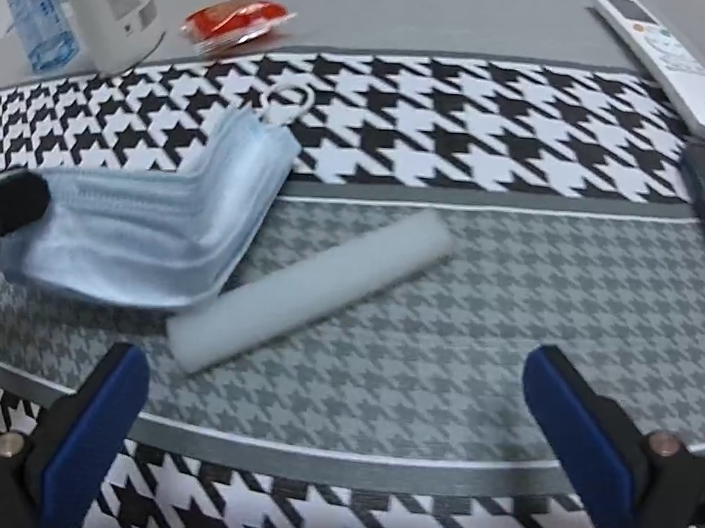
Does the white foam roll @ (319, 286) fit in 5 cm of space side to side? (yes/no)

yes

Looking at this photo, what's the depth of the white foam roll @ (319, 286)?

15.4 cm

